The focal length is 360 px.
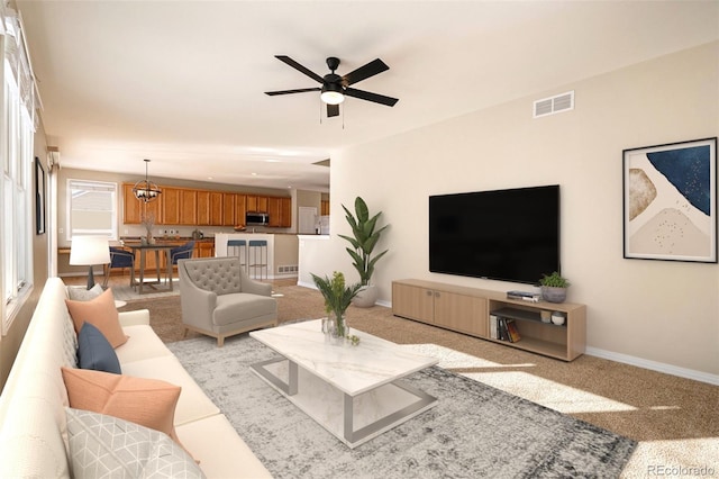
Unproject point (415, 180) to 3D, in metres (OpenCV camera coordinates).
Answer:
(0.82, -0.87, 5.32)

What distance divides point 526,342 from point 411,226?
90.0 inches

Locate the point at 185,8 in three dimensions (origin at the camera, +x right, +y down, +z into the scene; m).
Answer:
(-1.18, -1.56, 2.44)

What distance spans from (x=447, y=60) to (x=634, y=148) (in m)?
1.85

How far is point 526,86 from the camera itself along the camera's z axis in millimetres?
3695

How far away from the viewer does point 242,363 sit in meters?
3.25

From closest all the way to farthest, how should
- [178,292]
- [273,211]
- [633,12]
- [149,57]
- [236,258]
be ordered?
[633,12] → [149,57] → [236,258] → [178,292] → [273,211]

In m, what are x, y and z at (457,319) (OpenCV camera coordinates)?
(1.14, 0.94, 4.20)

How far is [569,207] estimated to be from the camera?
369 centimetres

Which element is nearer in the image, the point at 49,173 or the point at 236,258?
the point at 236,258

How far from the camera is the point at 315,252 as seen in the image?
754 centimetres

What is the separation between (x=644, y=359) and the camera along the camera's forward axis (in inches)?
126

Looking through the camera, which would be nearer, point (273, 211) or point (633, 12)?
point (633, 12)

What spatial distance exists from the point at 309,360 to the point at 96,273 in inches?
338

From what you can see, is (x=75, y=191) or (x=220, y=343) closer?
(x=220, y=343)

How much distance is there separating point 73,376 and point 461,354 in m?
3.15

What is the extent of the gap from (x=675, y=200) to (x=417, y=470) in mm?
3018

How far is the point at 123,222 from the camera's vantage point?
9.19 metres

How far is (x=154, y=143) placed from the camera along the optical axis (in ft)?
20.0

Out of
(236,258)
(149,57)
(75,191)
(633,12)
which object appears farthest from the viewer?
(75,191)

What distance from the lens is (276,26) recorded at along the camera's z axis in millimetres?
2648

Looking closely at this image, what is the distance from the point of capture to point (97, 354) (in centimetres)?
159

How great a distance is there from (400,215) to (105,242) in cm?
377
